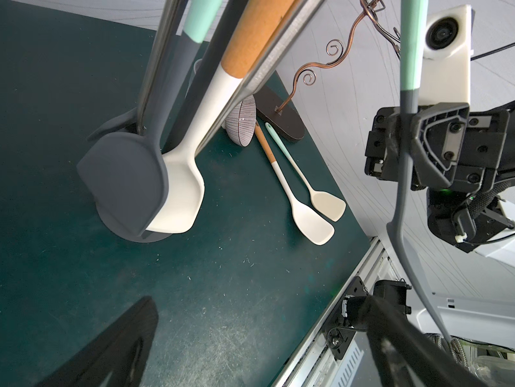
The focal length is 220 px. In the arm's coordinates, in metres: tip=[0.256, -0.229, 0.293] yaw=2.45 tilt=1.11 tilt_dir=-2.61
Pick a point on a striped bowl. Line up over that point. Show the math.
Striped bowl: at (243, 124)
Where the gripper would land: (144, 319)
Error right in the image ≈ 0.102 m
Error up in the image ≈ 0.351 m
Image right, in the arm's axes = (cos(yaw), sin(yaw)) = (cos(2.45), sin(2.45)) = (-0.770, 0.638)
Image up, in the arm's axes = (-sin(yaw), cos(yaw)) = (-0.638, -0.770)
Move = error right × image right + error up × image up = 0.102 × (-0.770, 0.638) + 0.351 × (-0.638, -0.770) = (-0.302, -0.205) m
Target = tip + move = (0.256, -0.229) + (-0.302, -0.205) = (-0.046, -0.434) m
Length of the move = √((-0.302)² + (-0.205)²) = 0.365 m
Already lined up (within 0.02 m)? 0.365 ≥ 0.02, so no
